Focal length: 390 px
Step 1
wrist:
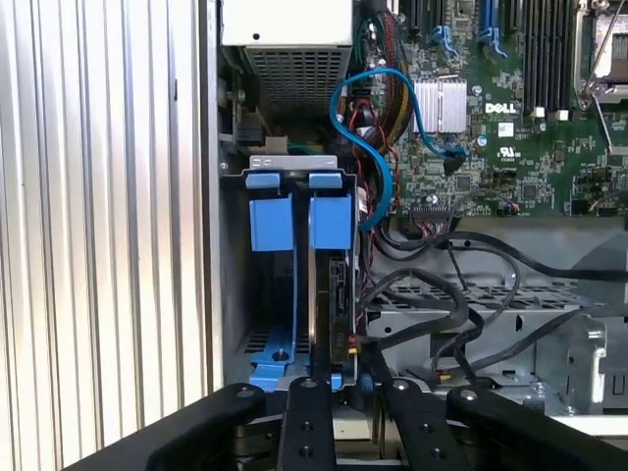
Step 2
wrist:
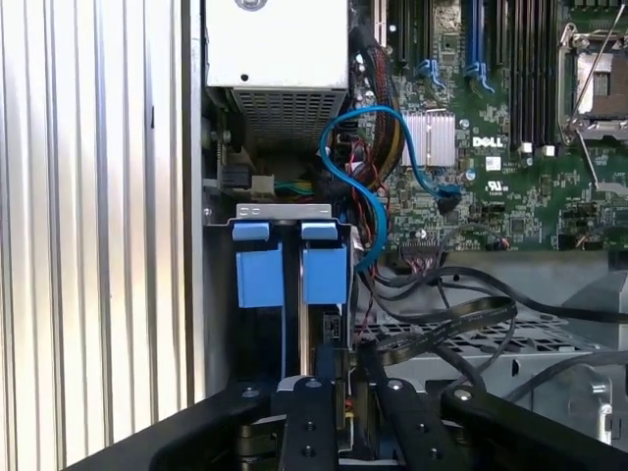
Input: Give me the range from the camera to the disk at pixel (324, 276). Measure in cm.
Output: 18.4
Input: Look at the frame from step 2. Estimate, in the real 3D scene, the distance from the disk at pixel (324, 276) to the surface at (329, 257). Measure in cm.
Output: 0.9
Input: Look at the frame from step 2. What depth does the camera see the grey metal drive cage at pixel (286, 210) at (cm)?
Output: 18.1
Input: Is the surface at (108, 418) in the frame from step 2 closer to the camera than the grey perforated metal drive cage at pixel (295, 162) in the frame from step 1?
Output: no
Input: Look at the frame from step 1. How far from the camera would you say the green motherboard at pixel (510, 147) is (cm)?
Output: 33.1
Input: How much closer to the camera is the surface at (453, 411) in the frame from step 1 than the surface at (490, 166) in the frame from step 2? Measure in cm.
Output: 23.0
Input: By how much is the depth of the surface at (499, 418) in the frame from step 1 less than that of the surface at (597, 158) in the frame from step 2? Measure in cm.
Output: 24.7
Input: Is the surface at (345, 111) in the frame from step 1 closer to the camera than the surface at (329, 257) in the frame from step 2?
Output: no
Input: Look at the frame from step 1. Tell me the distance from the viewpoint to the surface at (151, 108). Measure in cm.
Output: 34.1
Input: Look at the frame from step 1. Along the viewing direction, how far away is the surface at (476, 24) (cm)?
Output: 32.1
